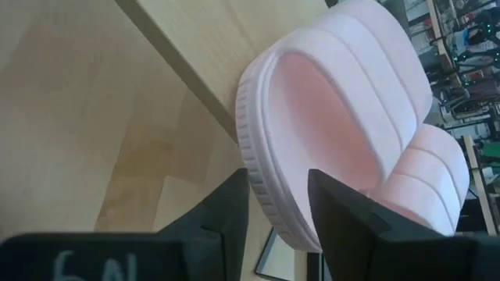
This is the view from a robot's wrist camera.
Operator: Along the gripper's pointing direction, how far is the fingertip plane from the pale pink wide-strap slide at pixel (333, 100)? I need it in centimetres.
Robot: 4.3 centimetres
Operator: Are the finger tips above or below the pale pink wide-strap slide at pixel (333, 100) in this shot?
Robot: Below
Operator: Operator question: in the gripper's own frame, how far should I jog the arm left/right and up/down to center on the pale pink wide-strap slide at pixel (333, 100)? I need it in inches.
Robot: Right 1.4 inches, then up 1.1 inches
